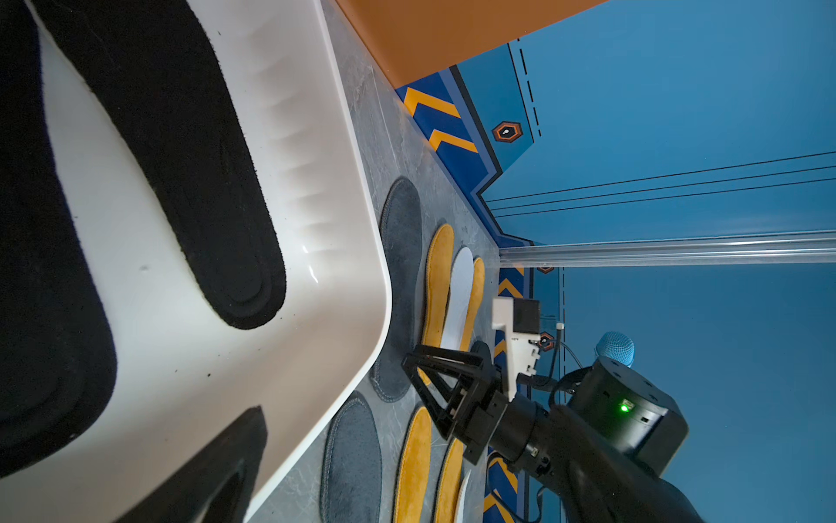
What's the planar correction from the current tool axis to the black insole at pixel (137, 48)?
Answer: 14.5 cm to the left / 11.1 cm up
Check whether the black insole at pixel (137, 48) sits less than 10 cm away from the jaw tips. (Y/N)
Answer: N
